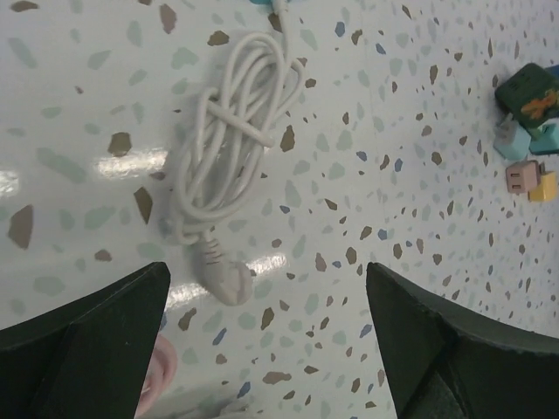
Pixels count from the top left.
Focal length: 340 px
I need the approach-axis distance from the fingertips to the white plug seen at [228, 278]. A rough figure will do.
5cm.

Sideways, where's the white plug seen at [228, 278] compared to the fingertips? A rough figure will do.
I'd say 3cm to the left.

